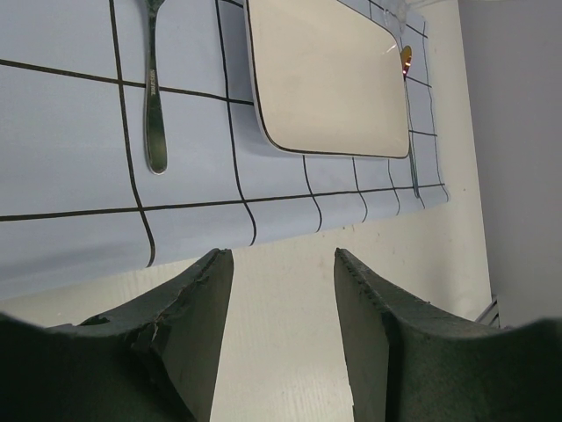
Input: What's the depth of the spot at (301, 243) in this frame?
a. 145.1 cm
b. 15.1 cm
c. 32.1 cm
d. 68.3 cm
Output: c. 32.1 cm
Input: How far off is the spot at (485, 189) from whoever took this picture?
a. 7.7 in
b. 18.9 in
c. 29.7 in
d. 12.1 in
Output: c. 29.7 in
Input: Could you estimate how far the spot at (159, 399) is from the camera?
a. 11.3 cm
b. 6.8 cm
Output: b. 6.8 cm
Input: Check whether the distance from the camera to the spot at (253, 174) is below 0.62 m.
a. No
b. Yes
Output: b. Yes
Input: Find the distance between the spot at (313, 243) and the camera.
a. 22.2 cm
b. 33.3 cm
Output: b. 33.3 cm
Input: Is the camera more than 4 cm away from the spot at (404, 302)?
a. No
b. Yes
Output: b. Yes
